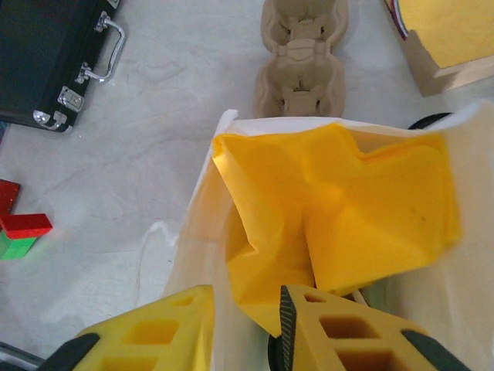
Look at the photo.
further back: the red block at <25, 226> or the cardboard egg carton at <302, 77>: the red block
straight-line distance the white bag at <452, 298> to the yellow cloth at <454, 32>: 33.4 centimetres
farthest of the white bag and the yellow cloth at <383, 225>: the yellow cloth
